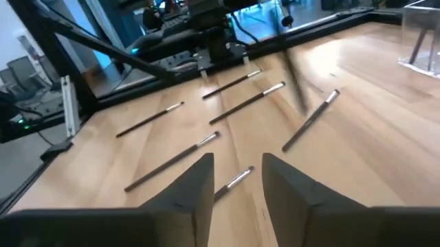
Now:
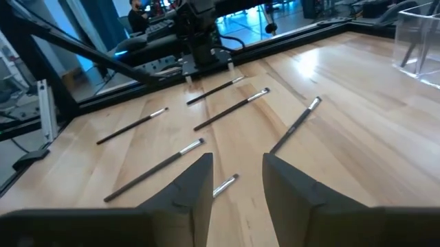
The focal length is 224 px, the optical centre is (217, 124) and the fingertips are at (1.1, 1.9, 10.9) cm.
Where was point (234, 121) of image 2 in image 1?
[250, 114]
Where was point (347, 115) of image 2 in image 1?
[367, 108]
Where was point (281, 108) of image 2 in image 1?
[297, 102]
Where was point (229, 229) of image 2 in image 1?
[245, 219]
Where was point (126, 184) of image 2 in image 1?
[144, 175]
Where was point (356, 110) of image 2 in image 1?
[376, 103]
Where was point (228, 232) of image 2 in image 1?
[244, 222]
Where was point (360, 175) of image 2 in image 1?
[380, 168]
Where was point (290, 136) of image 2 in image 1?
[306, 129]
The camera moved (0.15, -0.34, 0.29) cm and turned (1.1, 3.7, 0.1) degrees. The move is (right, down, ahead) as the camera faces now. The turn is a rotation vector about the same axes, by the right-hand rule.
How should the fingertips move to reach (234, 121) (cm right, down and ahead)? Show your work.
Same point in image 1: (250, 114)
Lens distortion: small
Corrected for the turn = (250, 114) rotated by (-1.1, -3.7, -0.1) degrees = (235, 118)
Disparity in y = 118 - 121 = -3 px, too small to triangulate
Depth ≈ 33.3 cm
Right of the camera = (x - centre x) * depth / focal length = (234 - 217) * 33.3 / 224 = 2.5 cm
Down from the camera = (y - centre y) * depth / focal length = (121 - 124) * 33.3 / 224 = -0.4 cm
From the fingertips = (right, down, depth) - fingertips = (2.5, -0.4, 33.3) - (1.1, 1.9, 10.9) = (1.4, -2.3, 22.4) cm
Between the fingers? no
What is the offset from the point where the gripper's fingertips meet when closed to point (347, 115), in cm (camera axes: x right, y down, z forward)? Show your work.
Same point in image 1: (367, 108)
Lens distortion: small
Corrected for the turn = (367, 108) rotated by (-1.1, -3.7, -0.1) degrees = (347, 113)
Disparity in y = 113 - 115 = -2 px, too small to triangulate
Depth ≈ 27.2 cm
Right of the camera = (x - centre x) * depth / focal length = (347 - 217) * 27.2 / 224 = 15.8 cm
Down from the camera = (y - centre y) * depth / focal length = (115 - 124) * 27.2 / 224 = -1.1 cm
From the fingertips = (right, down, depth) - fingertips = (15.8, -1.1, 27.2) - (1.1, 1.9, 10.9) = (14.7, -3.0, 16.3) cm
Between the fingers? no
